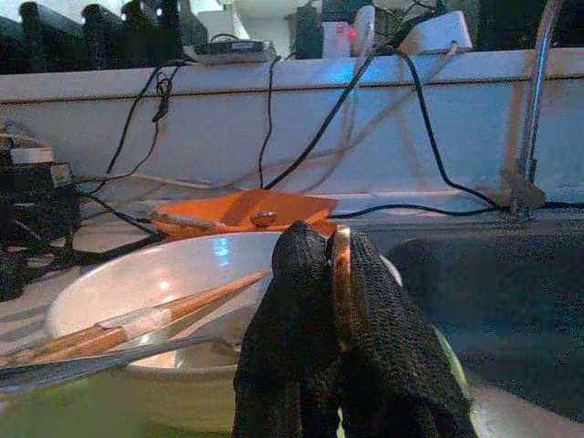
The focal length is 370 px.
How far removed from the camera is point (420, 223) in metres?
0.54

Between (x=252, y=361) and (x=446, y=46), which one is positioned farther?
(x=446, y=46)

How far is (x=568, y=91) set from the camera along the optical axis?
0.54m

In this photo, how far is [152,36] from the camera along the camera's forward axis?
59.1 centimetres

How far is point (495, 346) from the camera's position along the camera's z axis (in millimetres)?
515

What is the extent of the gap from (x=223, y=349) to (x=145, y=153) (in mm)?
459

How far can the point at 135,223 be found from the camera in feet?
1.83

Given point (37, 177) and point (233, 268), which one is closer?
point (233, 268)

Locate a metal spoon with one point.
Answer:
(109, 358)

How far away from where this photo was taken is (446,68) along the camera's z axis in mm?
521

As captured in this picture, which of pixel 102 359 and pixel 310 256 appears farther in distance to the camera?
pixel 102 359

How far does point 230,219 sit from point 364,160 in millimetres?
233

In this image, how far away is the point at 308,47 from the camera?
1.913 feet

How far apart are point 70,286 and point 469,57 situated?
552mm

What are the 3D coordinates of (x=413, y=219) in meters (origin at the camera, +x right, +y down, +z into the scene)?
(0.182, -0.001, 0.563)

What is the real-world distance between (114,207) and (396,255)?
1.438 ft

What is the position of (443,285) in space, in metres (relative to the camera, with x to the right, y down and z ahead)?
(0.205, 0.090, 0.510)

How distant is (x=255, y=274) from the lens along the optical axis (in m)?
0.25
